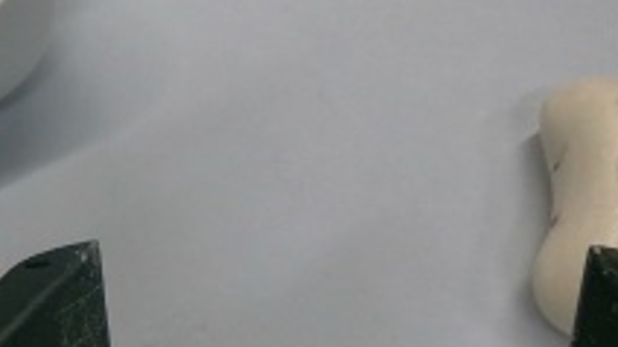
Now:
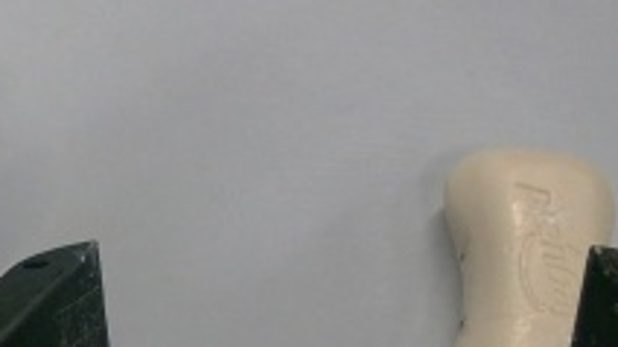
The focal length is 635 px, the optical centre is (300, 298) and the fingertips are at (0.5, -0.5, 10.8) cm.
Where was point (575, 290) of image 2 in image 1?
out of view
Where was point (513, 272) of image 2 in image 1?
[610, 172]
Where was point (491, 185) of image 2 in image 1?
[587, 105]
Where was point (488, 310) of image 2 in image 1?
[582, 204]
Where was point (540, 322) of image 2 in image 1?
out of view
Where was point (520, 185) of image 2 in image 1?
out of view
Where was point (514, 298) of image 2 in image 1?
[611, 193]
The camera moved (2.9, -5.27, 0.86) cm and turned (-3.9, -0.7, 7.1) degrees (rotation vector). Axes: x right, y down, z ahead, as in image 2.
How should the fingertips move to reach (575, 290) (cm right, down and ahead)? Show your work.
In image 1: out of view, so can't triangulate
Estimated depth ≈ 16.9 cm
Right of the camera = (x - centre x) × depth / focal length = (575 - 300) × 16.9 / 635 = 7.3 cm
Down from the camera = (y - centre y) × depth / focal length = (290 - 298) × 16.9 / 635 = -0.2 cm
Offset = (right, down, depth) - fingertips = (7.3, -0.2, 16.9) - (0.5, -0.5, 10.8) = (6.8, 0.3, 6.1) cm
Between the fingers? no
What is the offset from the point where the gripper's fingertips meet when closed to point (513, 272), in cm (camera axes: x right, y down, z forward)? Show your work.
In image 1: (610, 172)
Lens distortion: small
Without the rotation = (610, 172) rotated by (3.9, 0.7, -7.1) degrees = (604, 87)
Shift in y = 87 - 272 = -185 px
Pixels from centre = 87 - 298 = -211 px
Depth = (focal length × move down - pixels from centre × move ahead) / shift = (635 × (-5.27) - (-211) × 0.86) / (-185) = (-3346.45 - (-181.46)) / (-185) = -3164.99 / (-185) = 17.1 cm
Right of the camera = (x - centre x) × depth / focal length = (513 - 300) × 17.1 / 635 = 5.7 cm
Down from the camera = (y - centre y) × depth / focal length = (272 - 298) × 17.1 / 635 = -0.7 cm
Offset = (right, down, depth) - fingertips = (5.7, -0.7, 17.1) - (0.5, -0.5, 10.8) = (5.2, -0.2, 6.3) cm
Between the fingers? no
